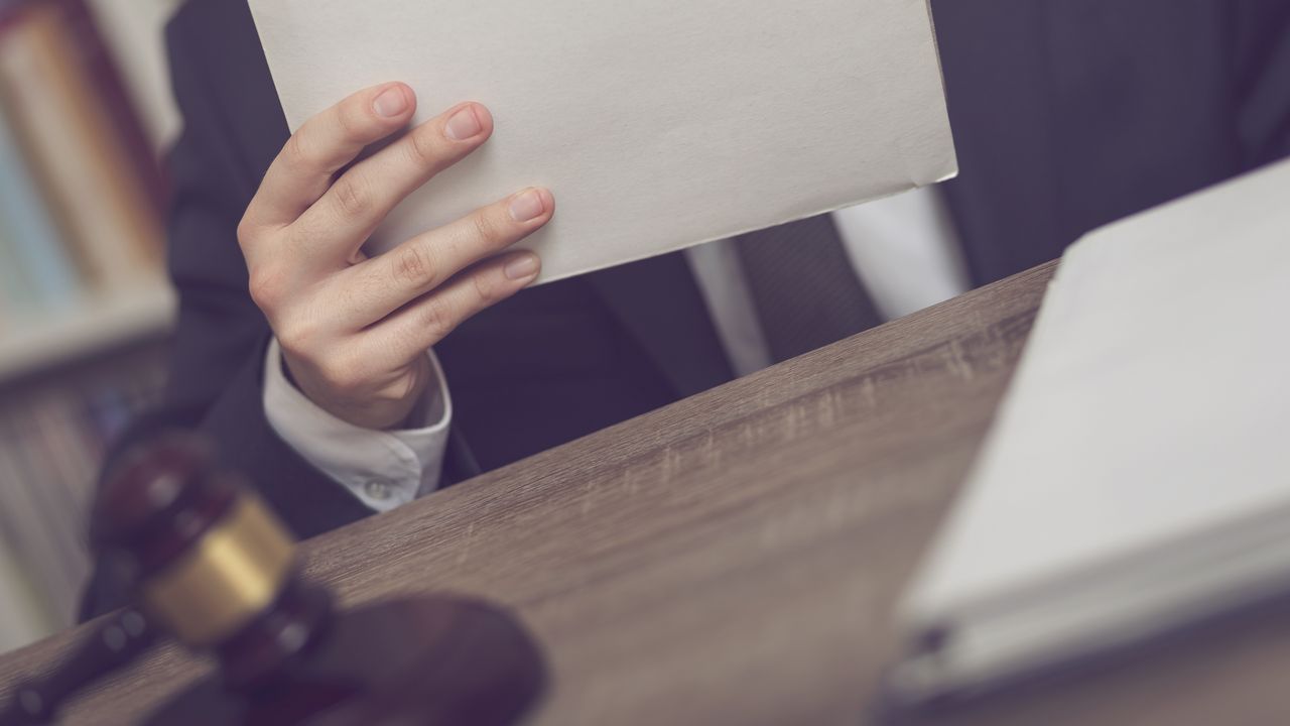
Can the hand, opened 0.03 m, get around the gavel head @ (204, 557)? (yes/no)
No.
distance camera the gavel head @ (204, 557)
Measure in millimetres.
About 501 mm.
